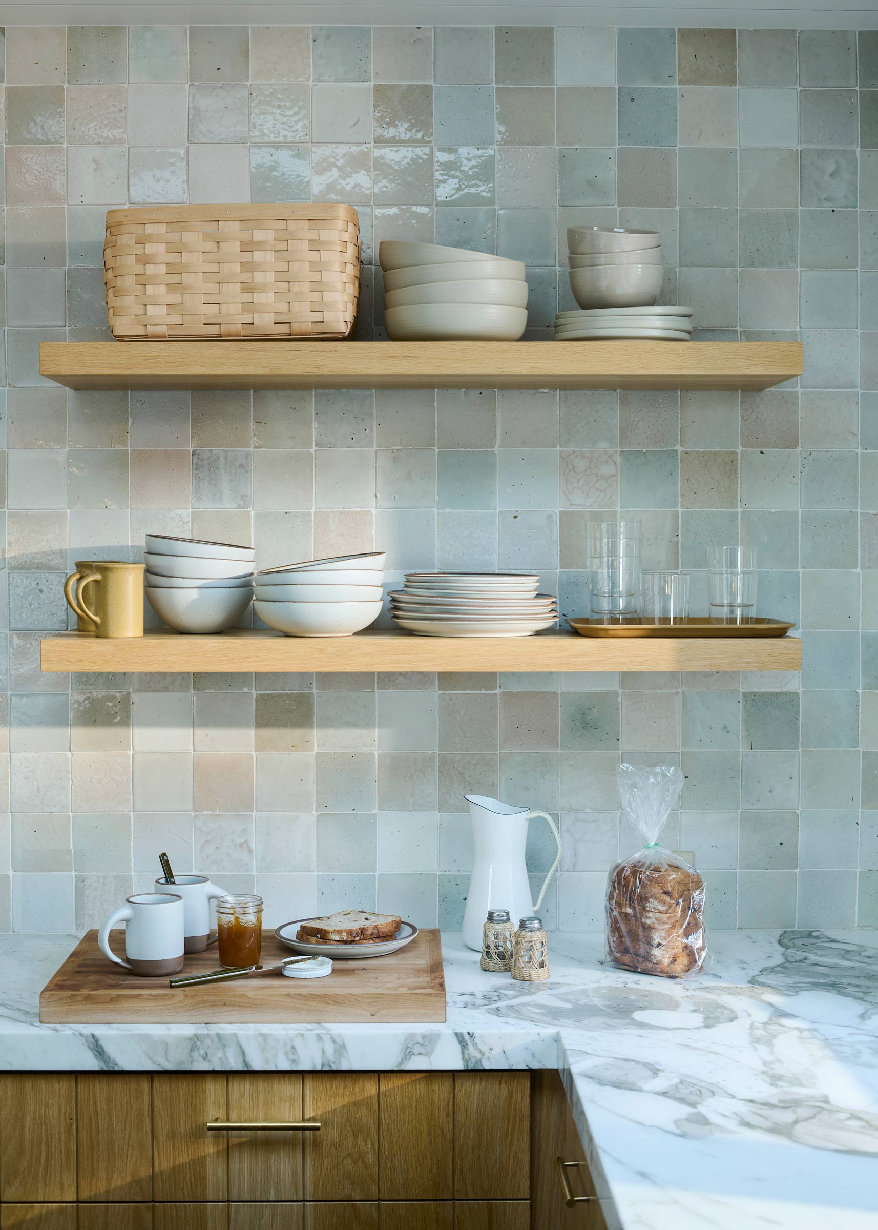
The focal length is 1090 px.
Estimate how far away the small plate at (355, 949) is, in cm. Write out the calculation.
Endpoints: (274, 931), (417, 933)
True span ≈ 23.2 cm
Span in pixels = √((417 - 274)² + (933 - 931)²) = 143 px
Depth = focal length × true span / span in pixels = 1090 × 23.2 / 143 = 176.8 cm
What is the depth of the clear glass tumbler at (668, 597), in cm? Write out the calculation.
Endpoints: (666, 571), (666, 623)
True span ≈ 8.9 cm
Span in pixels = 623 - 571 = 52 px
Depth = focal length × true span / span in pixels = 1090 × 8.9 / 52 = 186.6 cm
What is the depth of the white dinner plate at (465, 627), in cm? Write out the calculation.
Endpoints: (394, 622), (555, 623)
True span ≈ 25.9 cm
Span in pixels = √((555 - 394)² + (623 - 622)²) = 161 px
Depth = focal length × true span / span in pixels = 1090 × 25.9 / 161 = 175.3 cm
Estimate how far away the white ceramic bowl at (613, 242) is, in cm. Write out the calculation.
Endpoints: (566, 240), (660, 240)
True span ≈ 15.3 cm
Span in pixels = 660 - 566 = 94 px
Depth = focal length × true span / span in pixels = 1090 × 15.3 / 94 = 177.4 cm
